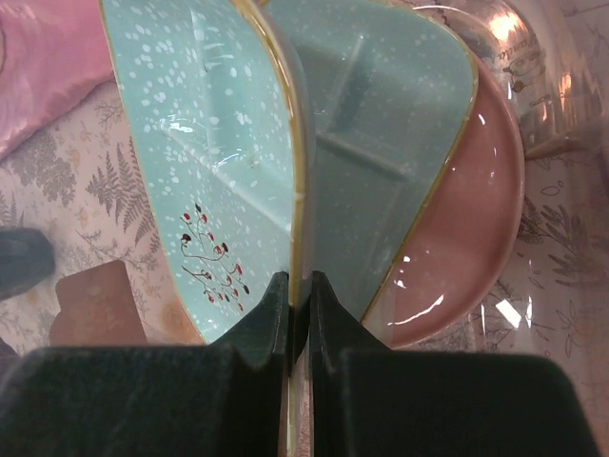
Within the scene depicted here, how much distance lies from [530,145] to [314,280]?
0.475 feet

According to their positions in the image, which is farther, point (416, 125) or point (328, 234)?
point (328, 234)

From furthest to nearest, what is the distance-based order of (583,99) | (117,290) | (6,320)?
(6,320) → (117,290) → (583,99)

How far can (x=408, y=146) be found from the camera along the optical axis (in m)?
0.192

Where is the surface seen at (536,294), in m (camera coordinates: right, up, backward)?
(0.128, -0.034, -0.205)

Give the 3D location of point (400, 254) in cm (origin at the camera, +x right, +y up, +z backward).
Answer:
(5.3, -1.2, -20.8)

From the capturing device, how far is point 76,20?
317mm

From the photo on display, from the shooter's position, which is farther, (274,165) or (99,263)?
(99,263)

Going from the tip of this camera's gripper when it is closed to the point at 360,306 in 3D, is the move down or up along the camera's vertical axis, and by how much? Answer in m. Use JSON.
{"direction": "down", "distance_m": 0.024}

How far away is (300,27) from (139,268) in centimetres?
26.3

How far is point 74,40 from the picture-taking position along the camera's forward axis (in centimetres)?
31.5

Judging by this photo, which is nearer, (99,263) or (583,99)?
(583,99)

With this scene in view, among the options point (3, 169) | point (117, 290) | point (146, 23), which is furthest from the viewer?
point (3, 169)

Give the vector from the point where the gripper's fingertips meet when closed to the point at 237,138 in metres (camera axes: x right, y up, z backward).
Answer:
(-0.027, 0.058, -0.007)

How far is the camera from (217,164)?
0.165m

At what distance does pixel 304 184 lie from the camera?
0.103 meters

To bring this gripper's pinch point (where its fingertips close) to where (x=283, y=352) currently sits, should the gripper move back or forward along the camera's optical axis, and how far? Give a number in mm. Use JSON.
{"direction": "back", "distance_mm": 70}

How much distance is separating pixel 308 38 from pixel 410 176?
0.093 meters

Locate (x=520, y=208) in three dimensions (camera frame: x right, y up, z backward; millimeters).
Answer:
(113, 13, -194)

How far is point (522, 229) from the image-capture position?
0.664 feet

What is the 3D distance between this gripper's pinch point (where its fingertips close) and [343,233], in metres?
0.078

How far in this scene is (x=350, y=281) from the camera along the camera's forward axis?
0.728 ft

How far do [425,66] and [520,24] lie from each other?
0.058 meters

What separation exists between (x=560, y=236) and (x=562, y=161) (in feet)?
0.128

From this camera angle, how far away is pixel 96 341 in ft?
0.823

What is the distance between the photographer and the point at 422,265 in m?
0.226
